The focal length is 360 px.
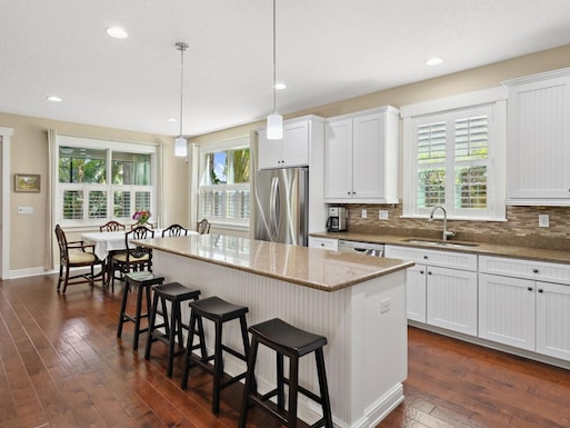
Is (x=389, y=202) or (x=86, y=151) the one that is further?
(x=86, y=151)

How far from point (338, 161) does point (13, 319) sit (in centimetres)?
416

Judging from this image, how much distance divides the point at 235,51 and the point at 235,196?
145 inches

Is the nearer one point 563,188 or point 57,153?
point 563,188

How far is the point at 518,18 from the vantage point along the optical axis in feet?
9.12

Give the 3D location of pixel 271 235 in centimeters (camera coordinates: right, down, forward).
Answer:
(-20, 30, 507)

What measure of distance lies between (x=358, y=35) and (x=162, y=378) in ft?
10.2

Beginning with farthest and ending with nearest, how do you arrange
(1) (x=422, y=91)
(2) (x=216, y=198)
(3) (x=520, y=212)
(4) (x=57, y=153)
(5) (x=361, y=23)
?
1. (2) (x=216, y=198)
2. (4) (x=57, y=153)
3. (1) (x=422, y=91)
4. (3) (x=520, y=212)
5. (5) (x=361, y=23)

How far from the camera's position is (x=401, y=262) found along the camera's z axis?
232 cm

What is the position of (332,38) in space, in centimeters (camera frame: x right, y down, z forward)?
(40, -149, 307)

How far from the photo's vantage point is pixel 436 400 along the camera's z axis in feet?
7.74

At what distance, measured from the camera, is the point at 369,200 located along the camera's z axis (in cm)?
436

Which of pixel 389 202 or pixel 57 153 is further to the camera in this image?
pixel 57 153

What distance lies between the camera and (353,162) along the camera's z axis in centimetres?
452

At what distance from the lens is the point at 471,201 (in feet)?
12.6

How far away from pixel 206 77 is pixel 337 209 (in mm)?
2336

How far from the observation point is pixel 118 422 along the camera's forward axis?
204 cm

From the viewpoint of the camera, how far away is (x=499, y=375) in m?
2.74

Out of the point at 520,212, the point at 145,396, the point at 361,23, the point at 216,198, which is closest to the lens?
the point at 145,396

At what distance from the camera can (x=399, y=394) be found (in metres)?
2.31

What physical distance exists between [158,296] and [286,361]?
3.91 ft

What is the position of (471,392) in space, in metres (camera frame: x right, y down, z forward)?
(1.26, 1.21, 2.47)

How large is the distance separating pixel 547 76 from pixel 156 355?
403cm
